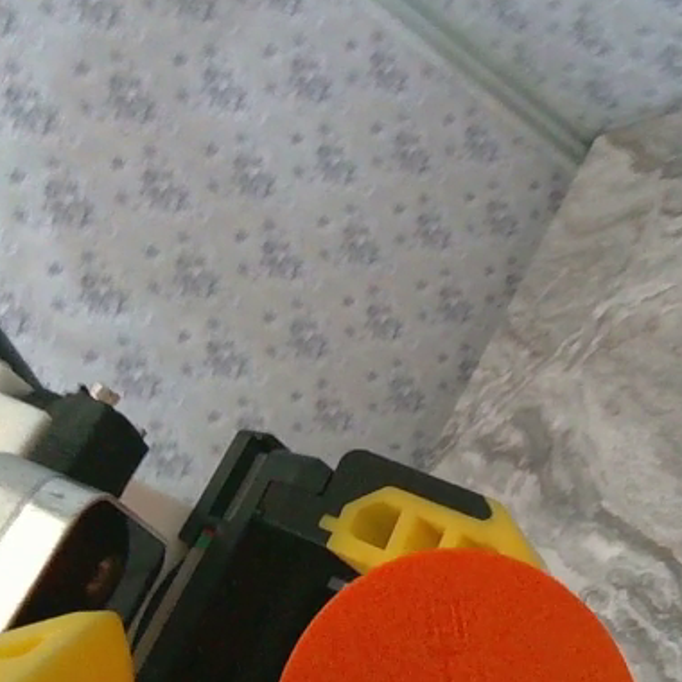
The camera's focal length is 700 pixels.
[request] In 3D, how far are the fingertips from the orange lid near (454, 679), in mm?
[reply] roughly 7mm
